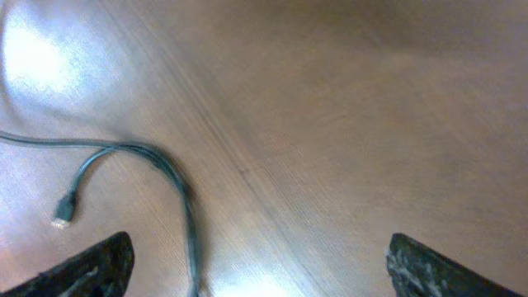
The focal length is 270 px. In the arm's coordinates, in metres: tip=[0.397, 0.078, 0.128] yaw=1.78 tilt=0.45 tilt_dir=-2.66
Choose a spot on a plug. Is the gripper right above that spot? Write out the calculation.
Plug: pixel (64, 210)
Going straight down, the gripper lands at: (282, 188)
Error right in the picture ~ -0.215 m
Error up in the picture ~ -0.029 m
Picture right, in the arm's axes = (cos(yaw), sin(yaw)) = (cos(1.78), sin(1.78)) = (-0.208, 0.978)
Picture up, in the arm's axes = (-sin(yaw), cos(yaw)) = (-0.978, -0.208)
Move = error right * picture right + error up * picture up = -0.215 * (-0.208, 0.978) + (-0.029) * (-0.978, -0.208) = (0.073, -0.204) m
Target = tip + move = (0.397, 0.078) + (0.073, -0.204) = (0.470, -0.126) m
Length of the move = sqrt(0.073**2 + (-0.204)**2) = 0.217 m
Lined up (within 0.02 m)? 0.217 >= 0.02, so no
